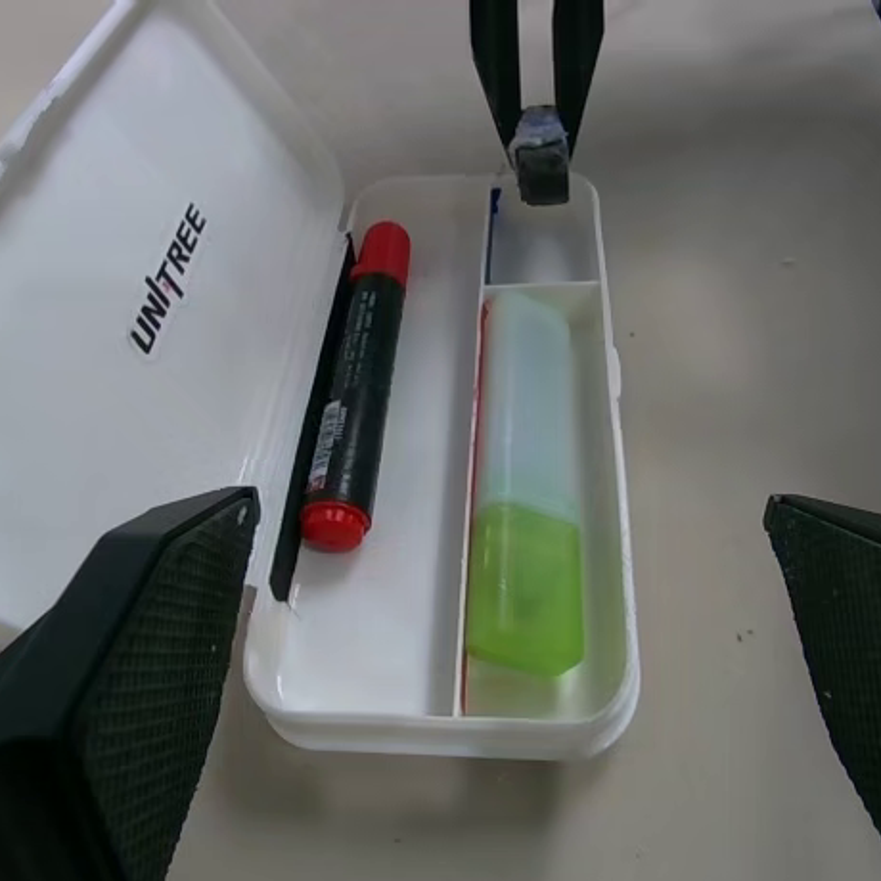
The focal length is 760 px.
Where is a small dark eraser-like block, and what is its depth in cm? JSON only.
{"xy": [539, 152], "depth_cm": 22.8}
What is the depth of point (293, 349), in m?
0.226
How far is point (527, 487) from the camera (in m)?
0.197
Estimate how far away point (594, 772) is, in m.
0.167
